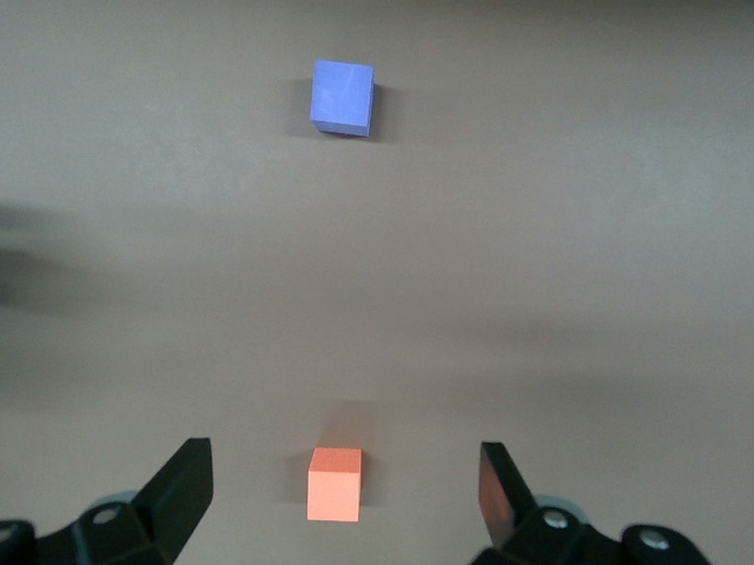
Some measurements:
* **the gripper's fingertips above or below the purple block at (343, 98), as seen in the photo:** below
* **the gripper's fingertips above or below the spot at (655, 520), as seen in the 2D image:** above
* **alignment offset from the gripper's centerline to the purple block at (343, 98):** 0.02 m left and 0.21 m up
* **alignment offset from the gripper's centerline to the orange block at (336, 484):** 0.04 m left and 0.22 m down
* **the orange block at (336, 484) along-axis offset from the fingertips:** 0.35 m
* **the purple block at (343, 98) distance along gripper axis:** 0.33 m
